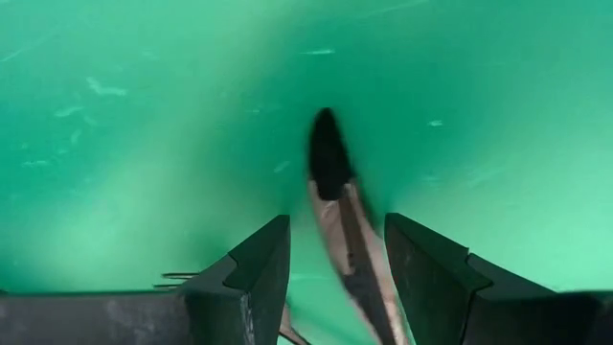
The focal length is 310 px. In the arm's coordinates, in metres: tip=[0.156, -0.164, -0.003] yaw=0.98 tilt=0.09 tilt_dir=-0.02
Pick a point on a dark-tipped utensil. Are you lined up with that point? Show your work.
Dark-tipped utensil: at (329, 157)
Going straight down, the gripper lands at: (336, 224)
Gap right in the image ≈ -0.003 m
Gap up in the image ≈ 0.024 m
Image right, in the arm's axes = (cos(yaw), sin(yaw)) = (cos(0.98), sin(0.98)) = (0.557, 0.830)
Image up, in the arm's axes = (-sin(yaw), cos(yaw)) = (-0.830, 0.557)
Move = gap right × image right + gap up × image up = -0.003 × (0.557, 0.830) + 0.024 × (-0.830, 0.557) = (-0.022, 0.011) m
Target = tip + move = (0.156, -0.164) + (-0.022, 0.011) = (0.134, -0.153) m
Distance to move = √((-0.022)² + 0.011²) = 0.025 m
Lined up (within 0.02 m)? 0.025 ≥ 0.02, so no
